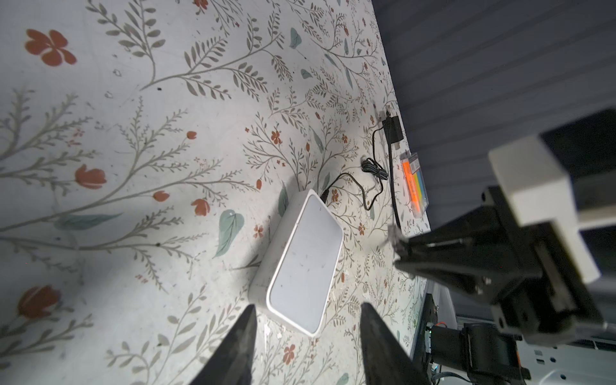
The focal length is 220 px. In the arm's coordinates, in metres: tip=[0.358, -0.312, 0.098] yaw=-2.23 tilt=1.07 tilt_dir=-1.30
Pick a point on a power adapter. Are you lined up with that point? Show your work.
Power adapter: at (394, 129)
Going straight down, the gripper lands at: (215, 300)
Offset right in the image ~ 0.321 m
Offset up in the image ~ 0.266 m
Image right, in the arm's axes = (cos(yaw), sin(yaw)) = (cos(-2.23), sin(-2.23)) = (-0.612, -0.790)
Image up, in the arm's axes = (-sin(yaw), cos(yaw)) = (0.790, -0.612)
Move = offset right * image right + offset up * image up = 0.321 * (-0.612, -0.790) + 0.266 * (0.790, -0.612) = (0.014, -0.416) m
Target = tip + move = (0.358, -0.312) + (0.014, -0.416) = (0.372, -0.728) m
Length of the move = sqrt(0.014**2 + (-0.416)**2) = 0.416 m
Lined up (within 0.02 m)? 0.416 >= 0.02, so no
